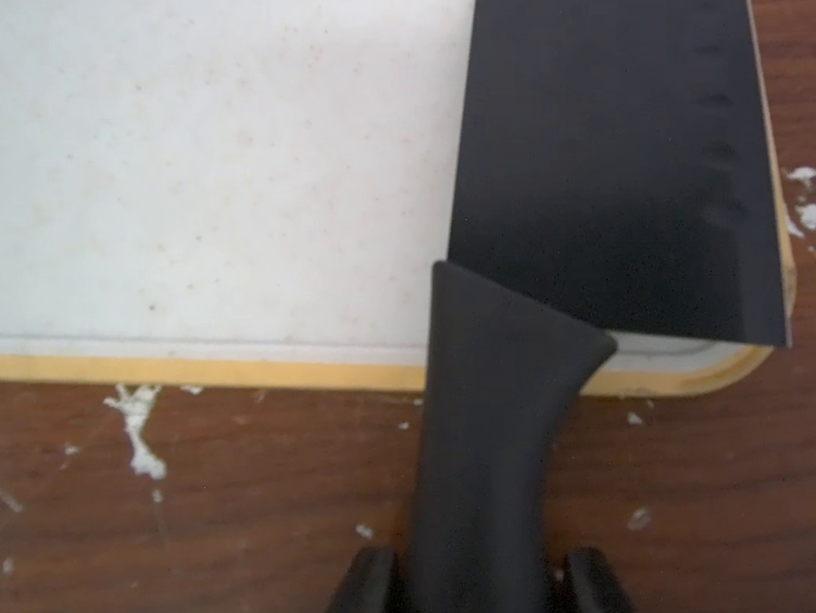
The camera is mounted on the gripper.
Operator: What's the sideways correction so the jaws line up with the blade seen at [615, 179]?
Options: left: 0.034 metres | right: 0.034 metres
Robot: right: 0.034 metres
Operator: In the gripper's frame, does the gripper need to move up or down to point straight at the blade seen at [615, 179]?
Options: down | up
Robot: up
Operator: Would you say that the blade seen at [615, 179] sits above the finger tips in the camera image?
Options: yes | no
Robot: yes
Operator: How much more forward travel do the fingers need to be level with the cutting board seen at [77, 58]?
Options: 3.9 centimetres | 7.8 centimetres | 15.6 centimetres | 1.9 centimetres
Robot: 7.8 centimetres
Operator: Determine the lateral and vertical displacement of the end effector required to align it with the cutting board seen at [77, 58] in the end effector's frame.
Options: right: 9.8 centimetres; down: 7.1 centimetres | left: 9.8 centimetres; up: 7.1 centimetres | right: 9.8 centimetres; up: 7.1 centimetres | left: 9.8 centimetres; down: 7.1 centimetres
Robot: left: 9.8 centimetres; up: 7.1 centimetres
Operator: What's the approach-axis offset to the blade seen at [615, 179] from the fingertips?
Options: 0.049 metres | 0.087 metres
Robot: 0.049 metres
